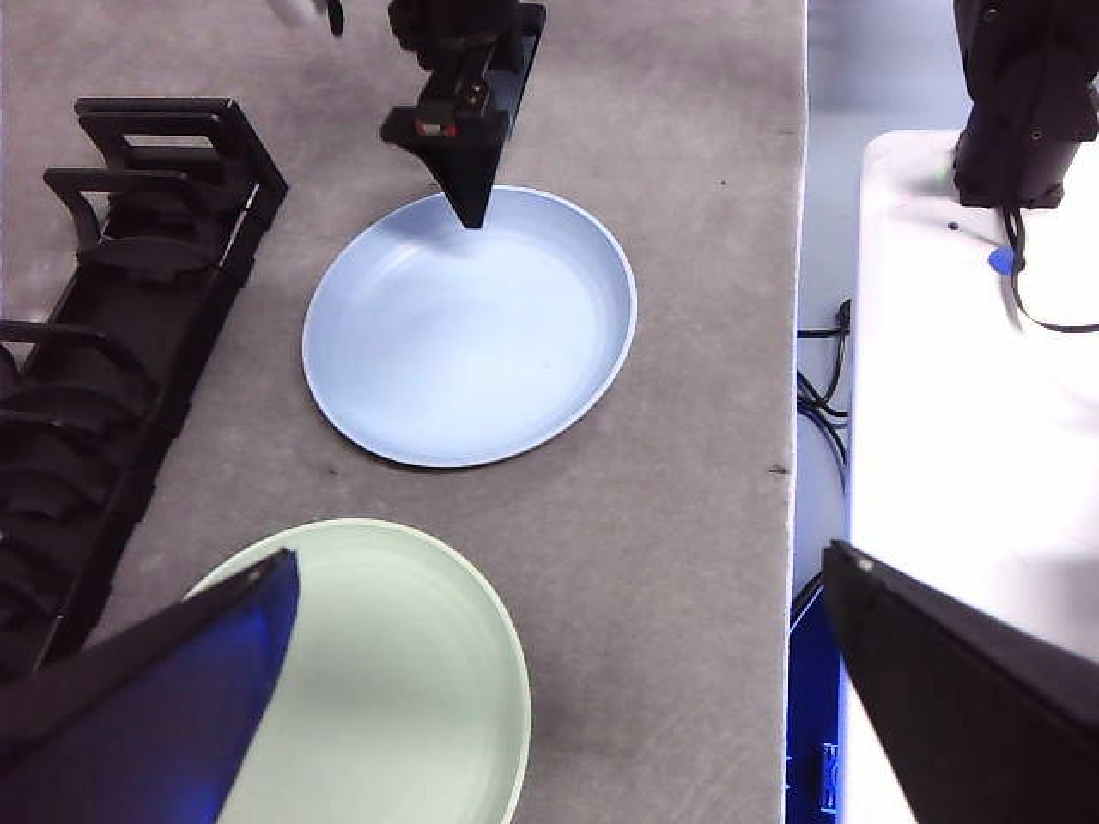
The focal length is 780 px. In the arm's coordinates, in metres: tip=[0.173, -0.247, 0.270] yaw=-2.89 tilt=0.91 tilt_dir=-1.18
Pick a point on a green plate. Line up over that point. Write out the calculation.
Green plate: at (376, 685)
Where the gripper would land: (671, 763)
Error right in the image: about -0.139 m
Error up in the image: about 0.037 m
Image right, in the arm's axes = (cos(yaw), sin(yaw)) = (cos(-2.89), sin(-2.89)) = (-0.969, -0.249)
Image up, in the arm's axes = (-sin(yaw), cos(yaw)) = (0.249, -0.969)
Move = error right * image right + error up * image up = -0.139 * (-0.969, -0.249) + 0.037 * (0.249, -0.969) = (0.144, -0.001) m
New position = tip + move = (0.173, -0.247) + (0.144, -0.001) = (0.317, -0.248) m
Length of the move = sqrt(0.144^2 + (-0.001)^2) = 0.144 m
Lined up already (within 0.02 m)? 0.144 >= 0.02, so no
